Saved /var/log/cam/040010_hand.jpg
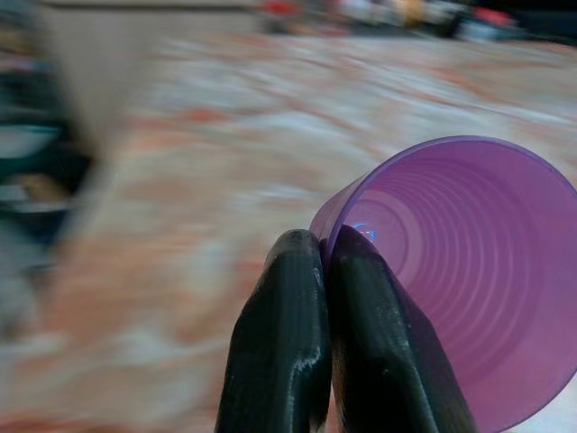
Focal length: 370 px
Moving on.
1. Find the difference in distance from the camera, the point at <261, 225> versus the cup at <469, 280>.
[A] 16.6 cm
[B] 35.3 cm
[A]
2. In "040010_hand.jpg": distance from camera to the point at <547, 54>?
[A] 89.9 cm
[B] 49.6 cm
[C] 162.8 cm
[A]
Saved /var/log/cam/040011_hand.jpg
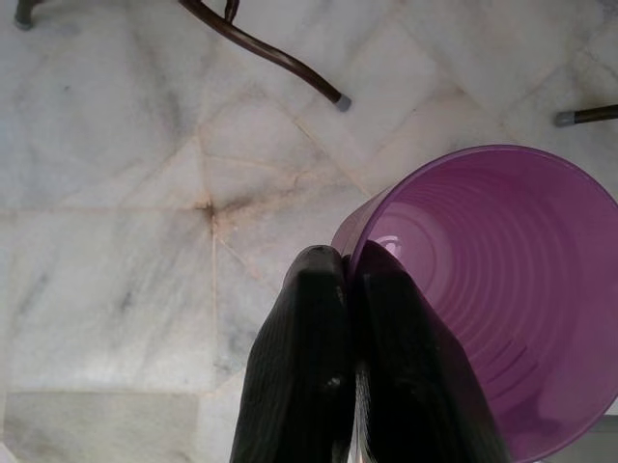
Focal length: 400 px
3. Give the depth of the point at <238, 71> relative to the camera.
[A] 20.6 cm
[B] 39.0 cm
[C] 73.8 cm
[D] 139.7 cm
[C]
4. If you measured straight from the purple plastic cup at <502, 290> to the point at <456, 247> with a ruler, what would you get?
2.2 cm
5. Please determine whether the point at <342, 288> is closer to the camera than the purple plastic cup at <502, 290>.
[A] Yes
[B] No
[A]
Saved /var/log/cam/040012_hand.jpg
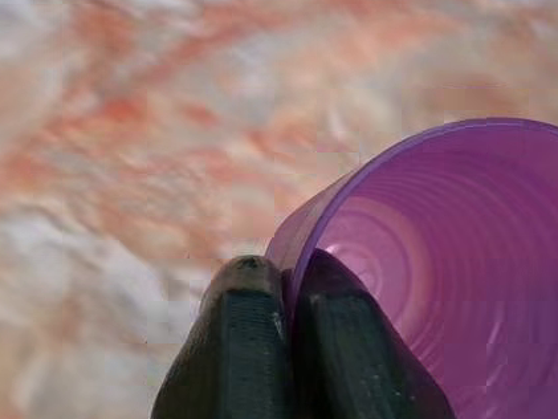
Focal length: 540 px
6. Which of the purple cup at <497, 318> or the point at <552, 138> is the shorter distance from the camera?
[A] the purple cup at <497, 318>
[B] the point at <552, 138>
[B]
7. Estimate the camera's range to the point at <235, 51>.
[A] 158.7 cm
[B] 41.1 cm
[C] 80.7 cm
[B]
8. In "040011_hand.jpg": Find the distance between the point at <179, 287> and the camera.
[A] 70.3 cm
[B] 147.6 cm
[A]
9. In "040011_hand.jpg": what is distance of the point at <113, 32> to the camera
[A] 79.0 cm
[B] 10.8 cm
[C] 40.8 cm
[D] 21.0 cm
[A]
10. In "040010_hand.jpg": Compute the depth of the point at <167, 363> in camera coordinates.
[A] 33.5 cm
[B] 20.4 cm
[B]
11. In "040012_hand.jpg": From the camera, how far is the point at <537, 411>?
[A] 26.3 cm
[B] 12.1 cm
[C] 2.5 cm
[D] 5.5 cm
[B]
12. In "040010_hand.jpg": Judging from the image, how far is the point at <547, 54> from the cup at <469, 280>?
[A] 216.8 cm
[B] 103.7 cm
[B]
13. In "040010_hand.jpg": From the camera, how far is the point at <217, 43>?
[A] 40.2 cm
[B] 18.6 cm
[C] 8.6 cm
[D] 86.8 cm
[D]
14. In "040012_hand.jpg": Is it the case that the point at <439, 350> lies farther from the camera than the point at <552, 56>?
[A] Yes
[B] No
[B]
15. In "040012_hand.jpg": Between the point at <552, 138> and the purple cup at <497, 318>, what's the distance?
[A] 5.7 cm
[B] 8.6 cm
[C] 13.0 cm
[A]
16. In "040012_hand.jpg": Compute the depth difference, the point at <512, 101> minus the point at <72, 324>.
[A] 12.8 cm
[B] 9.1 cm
[A]
